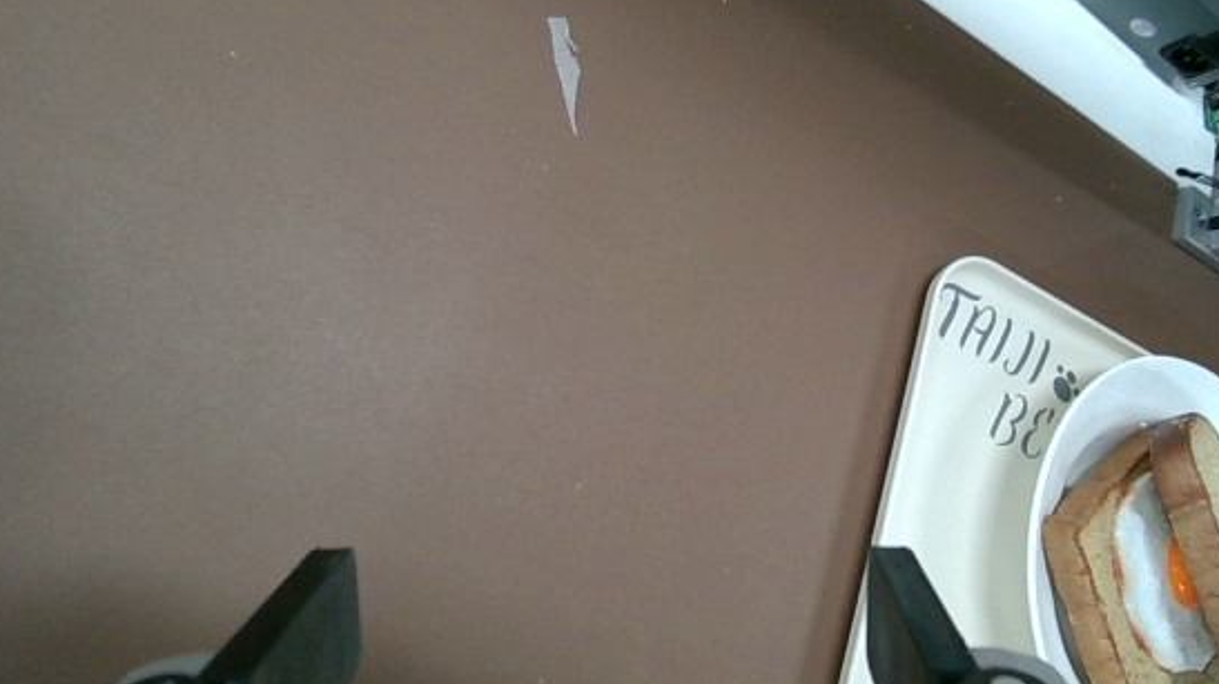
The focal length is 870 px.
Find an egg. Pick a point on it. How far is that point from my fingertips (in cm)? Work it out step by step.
Where the fingertips would meet: pixel (615, 565), depth ~ 16.4 cm
Egg: pixel (1159, 595), depth ~ 40.7 cm
Forward = object depth - fingertip depth = 40.7 - 16.4 = 24.3 cm
Right of the fingertips ~ 24.3 cm
Down from the fingertips ~ 10.7 cm
Distance = sqrt(forward**2 + right**2 + down**2) = sqrt(24.3**2 + 24.3**2 + 10.7**2) = 36.0 cm
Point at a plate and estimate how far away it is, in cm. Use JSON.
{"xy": [1144, 391], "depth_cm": 45.5}
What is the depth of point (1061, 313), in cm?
46.7
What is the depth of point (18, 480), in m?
0.262
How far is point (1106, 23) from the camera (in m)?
0.564
